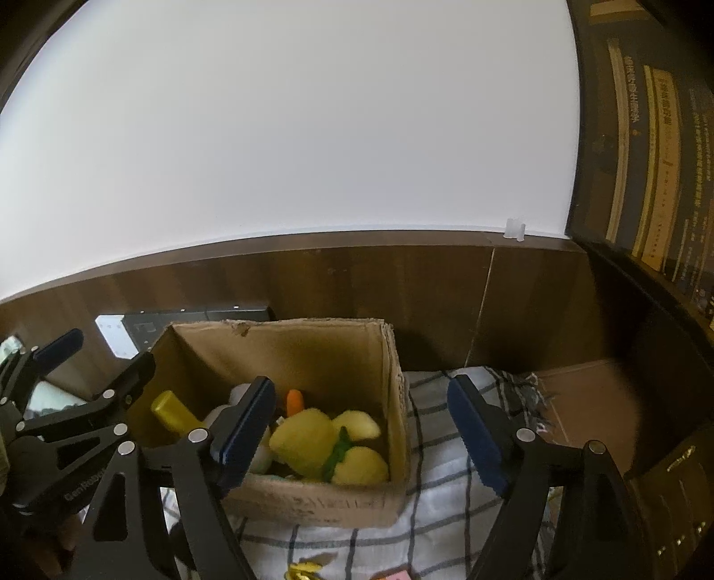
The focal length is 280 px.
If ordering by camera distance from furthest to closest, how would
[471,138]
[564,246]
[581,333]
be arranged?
[581,333] > [564,246] > [471,138]

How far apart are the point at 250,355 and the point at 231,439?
0.205 m

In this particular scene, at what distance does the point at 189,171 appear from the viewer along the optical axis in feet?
0.793

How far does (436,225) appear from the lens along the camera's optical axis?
11.29 inches

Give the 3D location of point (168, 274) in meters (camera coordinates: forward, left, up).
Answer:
(0.270, 0.230, 0.039)

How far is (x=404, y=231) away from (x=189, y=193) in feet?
0.827

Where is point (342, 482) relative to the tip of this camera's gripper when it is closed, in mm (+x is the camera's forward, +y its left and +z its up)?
(75, 16, -116)

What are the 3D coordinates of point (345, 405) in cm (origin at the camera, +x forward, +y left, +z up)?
(30.1, 1.7, -11.3)

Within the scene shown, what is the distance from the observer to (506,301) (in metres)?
0.292

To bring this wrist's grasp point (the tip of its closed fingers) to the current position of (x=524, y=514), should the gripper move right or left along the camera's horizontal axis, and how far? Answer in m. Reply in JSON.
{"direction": "right", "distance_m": 0.037}

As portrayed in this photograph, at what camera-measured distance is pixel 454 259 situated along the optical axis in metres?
0.264

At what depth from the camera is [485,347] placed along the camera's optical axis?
0.332m

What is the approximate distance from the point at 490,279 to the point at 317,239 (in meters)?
0.190

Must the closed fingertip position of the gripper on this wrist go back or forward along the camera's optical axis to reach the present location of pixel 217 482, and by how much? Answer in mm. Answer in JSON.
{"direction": "back", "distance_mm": 73}

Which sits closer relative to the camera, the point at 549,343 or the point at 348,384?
the point at 348,384

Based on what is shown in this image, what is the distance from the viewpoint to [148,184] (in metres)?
0.241

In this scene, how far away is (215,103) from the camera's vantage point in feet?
0.657

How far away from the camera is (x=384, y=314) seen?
30.2 cm

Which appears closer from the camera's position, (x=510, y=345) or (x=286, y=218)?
(x=286, y=218)

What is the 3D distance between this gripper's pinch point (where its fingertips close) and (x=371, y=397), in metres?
0.177

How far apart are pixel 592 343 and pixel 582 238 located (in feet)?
0.664

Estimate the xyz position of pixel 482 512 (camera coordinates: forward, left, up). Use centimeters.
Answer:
(19.8, -12.4, -20.6)

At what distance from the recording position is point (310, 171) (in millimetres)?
254

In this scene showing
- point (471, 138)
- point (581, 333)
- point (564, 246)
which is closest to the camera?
point (471, 138)

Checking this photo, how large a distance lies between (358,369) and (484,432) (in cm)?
20.0

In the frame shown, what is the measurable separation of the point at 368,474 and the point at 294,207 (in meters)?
0.273

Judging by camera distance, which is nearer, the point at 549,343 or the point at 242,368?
the point at 242,368
